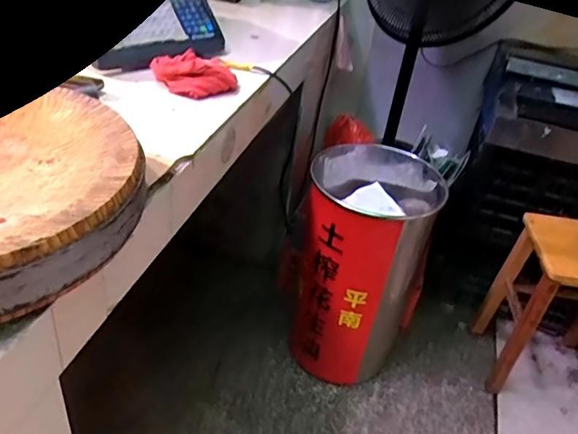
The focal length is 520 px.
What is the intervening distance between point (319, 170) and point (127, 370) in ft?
2.046

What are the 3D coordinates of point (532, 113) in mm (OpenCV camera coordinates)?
(512, -218, 1103)

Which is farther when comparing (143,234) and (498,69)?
(498,69)

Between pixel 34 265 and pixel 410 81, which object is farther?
pixel 410 81

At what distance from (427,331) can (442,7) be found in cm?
85.7

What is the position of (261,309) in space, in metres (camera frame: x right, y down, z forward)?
(-0.075, 0.256, 1.451)

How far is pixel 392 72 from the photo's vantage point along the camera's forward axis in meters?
1.335

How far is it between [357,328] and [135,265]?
69.3 cm

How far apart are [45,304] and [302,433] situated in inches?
36.88

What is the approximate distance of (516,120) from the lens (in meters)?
1.143

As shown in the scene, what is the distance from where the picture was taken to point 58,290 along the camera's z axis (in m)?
0.486

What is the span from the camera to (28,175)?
0.538m

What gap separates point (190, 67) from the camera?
2.713 ft

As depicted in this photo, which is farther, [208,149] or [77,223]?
[208,149]

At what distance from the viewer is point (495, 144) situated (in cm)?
120.9

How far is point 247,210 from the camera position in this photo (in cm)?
143.6

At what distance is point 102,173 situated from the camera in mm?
539

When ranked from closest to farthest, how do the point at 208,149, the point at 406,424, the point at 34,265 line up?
the point at 34,265, the point at 208,149, the point at 406,424

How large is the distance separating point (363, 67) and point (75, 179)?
107.8 centimetres

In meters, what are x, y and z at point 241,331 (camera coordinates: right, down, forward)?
(-0.128, 0.309, 1.413)

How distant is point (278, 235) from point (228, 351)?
335mm

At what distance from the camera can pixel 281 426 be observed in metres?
1.275

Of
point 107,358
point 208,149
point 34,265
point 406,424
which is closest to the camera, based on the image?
point 34,265
